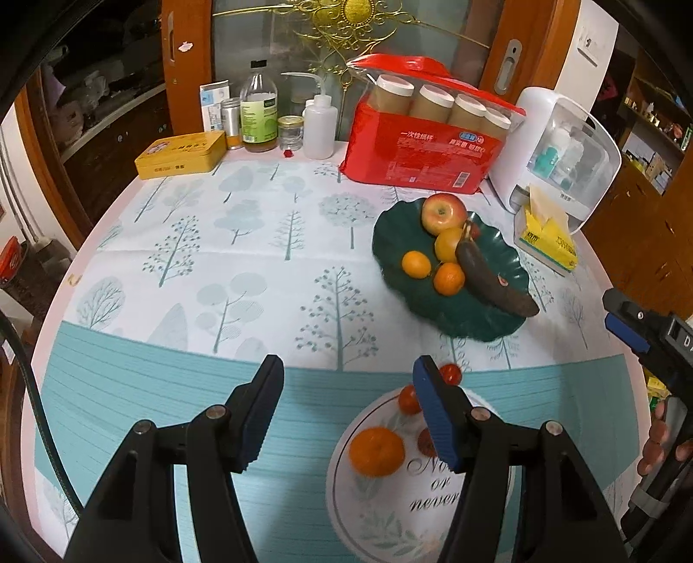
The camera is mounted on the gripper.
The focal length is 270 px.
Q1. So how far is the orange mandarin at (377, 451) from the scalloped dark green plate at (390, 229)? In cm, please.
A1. 27.5 centimeters

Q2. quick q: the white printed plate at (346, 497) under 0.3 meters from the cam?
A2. Yep

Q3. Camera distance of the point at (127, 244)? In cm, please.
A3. 30.2 centimeters

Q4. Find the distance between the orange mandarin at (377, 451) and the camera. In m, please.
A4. 0.181 meters

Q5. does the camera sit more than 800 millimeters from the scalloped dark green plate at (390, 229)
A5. Nope

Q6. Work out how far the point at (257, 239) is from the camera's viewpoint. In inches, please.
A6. 13.1 inches

